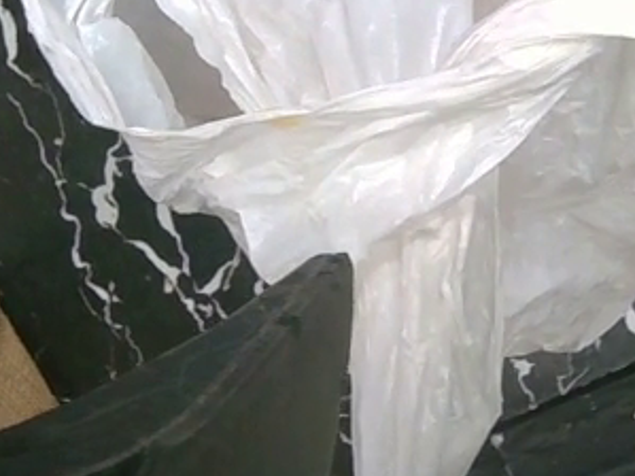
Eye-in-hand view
Query: How far into the scene is the spot at 230,457, counting from the camera?
Result: 0.093 m
Query: the depth at the spot at 523,389?
Result: 0.478 m
Query: Depth reading at the spot at 306,190?
Result: 0.169 m
Query: So how far away from us is the spot at 253,313 in this picture?
Result: 0.120 m
Query: Need depth of the spot at 413,251 from the camera.
Result: 0.167 m
Query: Which one is deeper in the image, the spot at 591,196 or the spot at 81,268?
Result: the spot at 81,268
